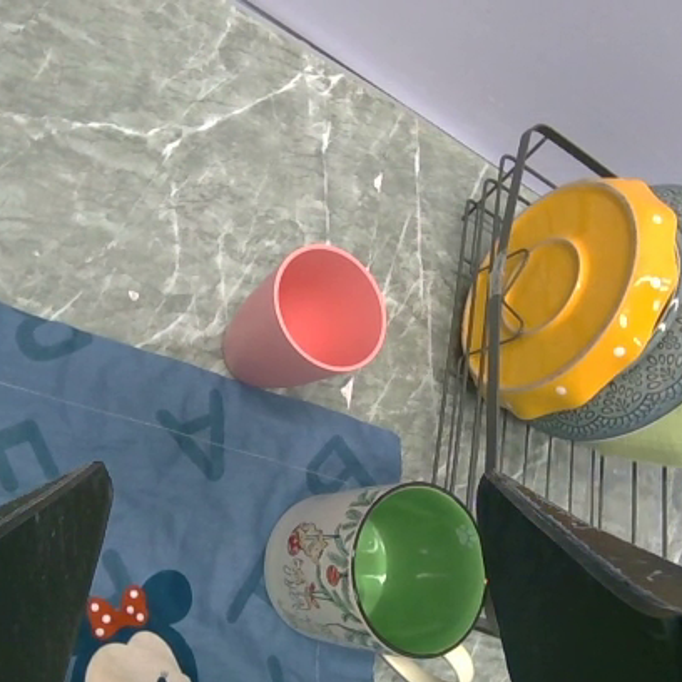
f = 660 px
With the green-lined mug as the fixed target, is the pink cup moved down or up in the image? down
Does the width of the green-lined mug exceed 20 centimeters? No
